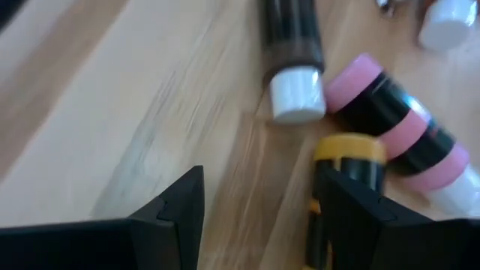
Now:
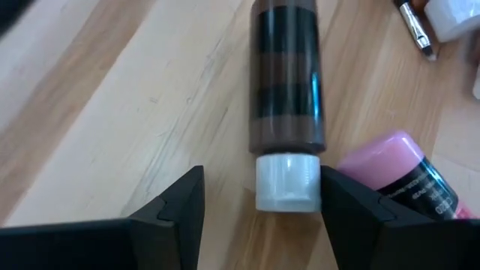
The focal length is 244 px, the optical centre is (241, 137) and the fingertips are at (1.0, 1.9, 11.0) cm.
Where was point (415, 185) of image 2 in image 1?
[377, 90]
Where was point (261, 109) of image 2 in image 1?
[270, 37]
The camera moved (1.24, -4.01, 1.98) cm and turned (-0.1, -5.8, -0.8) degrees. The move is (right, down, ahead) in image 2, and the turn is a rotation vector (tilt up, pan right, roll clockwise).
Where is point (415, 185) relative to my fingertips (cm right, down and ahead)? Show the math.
In image 1: (377, 90)
Lens distortion: small
With the camera's turn undone = (377, 90) rotated by (0.1, 5.8, 0.8) degrees = (412, 89)
Disparity in y = 89 − 185 = -96 px
Pixels from centre = 89 − 137 = -48 px
Depth = (focal length × move down − pixels from centre × move ahead) ÷ disparity = (244 × (-4.01) − (-48) × 1.98) ÷ (-96) = (-978.44 − (-95.04)) ÷ (-96) = -883.4 ÷ (-96) = 9.2 cm
Right of the camera = (x − centre x) × depth ÷ focal length = (415 − 241) × 9.2 ÷ 244 = 6.6 cm
Down from the camera = (y − centre y) × depth ÷ focal length = (185 − 137) × 9.2 ÷ 244 = 1.8 cm
From the fingertips = (right, down, depth) − fingertips = (6.6, 1.8, 9.2) − (1.0, 1.9, 11.0) = (5.6, -0.1, -1.8) cm
Between the fingers? no
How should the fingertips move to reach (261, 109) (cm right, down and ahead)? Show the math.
In image 1: (270, 37)
Lens distortion: small
With the camera's turn undone = (270, 37) rotated by (0.1, 5.8, 0.8) degrees = (297, 35)
Disparity in y = 35 − 109 = -74 px
Pixels from centre = 35 − 137 = -102 px
Depth = (focal length × move down − pixels from centre × move ahead) ÷ disparity = (244 × (-4.01) − (-102) × 1.98) ÷ (-74) = (-978.44 − (-201.96)) ÷ (-74) = -776.48 ÷ (-74) = 10.5 cm
Right of the camera = (x − centre x) × depth ÷ focal length = (261 − 241) × 10.5 ÷ 244 = 0.9 cm
Down from the camera = (y − centre y) × depth ÷ focal length = (109 − 137) × 10.5 ÷ 244 = -1.2 cm
From the fingertips = (right, down, depth) − fingertips = (0.9, -1.2, 10.5) − (1.0, 1.9, 11.0) = (-0.1, -3.1, -0.5) cm
Between the fingers? no
